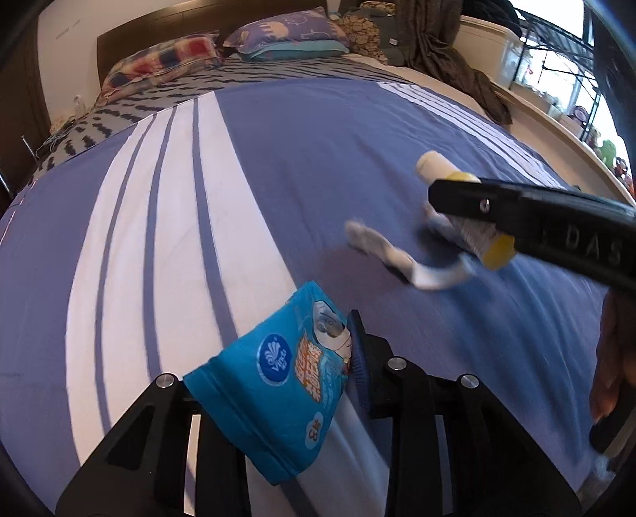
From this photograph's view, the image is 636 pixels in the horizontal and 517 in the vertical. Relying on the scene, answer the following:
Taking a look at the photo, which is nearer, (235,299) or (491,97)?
(235,299)

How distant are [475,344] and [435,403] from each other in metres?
0.09

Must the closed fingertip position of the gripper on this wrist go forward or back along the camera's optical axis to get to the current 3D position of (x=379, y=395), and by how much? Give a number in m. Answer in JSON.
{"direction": "back", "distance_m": 0.065}

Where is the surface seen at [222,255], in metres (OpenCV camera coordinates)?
(-0.068, -0.001, 0.165)

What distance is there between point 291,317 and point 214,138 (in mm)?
303

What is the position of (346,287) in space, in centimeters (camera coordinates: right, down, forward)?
(1.8, 1.9, 15.2)

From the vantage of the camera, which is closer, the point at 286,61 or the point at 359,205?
the point at 359,205

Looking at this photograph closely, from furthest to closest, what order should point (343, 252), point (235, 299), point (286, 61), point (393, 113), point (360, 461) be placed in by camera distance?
point (286, 61), point (393, 113), point (343, 252), point (235, 299), point (360, 461)

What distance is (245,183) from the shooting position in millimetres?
220

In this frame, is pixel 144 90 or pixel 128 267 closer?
pixel 128 267

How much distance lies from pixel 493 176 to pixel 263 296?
35.4 centimetres

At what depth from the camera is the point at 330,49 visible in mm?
961

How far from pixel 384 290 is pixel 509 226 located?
0.09 meters

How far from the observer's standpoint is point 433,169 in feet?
0.43

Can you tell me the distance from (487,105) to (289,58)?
3.048 ft

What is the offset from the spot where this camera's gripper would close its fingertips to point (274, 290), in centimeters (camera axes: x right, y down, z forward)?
(-2.7, -1.4, 1.9)

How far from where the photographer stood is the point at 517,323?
131 mm

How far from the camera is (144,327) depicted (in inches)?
4.98

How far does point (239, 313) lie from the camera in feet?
0.45

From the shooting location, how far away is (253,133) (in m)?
0.29

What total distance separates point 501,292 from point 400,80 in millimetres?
885

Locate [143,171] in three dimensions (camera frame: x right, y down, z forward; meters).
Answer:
(-0.226, -0.110, 0.243)

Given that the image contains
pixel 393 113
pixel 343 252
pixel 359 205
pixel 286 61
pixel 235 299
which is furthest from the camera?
pixel 286 61

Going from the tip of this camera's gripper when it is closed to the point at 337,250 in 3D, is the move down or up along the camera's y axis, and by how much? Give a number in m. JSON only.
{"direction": "up", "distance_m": 0.039}

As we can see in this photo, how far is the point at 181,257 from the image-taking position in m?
0.16

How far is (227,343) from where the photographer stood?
4.96 inches

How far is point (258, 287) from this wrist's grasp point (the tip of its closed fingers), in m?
0.04
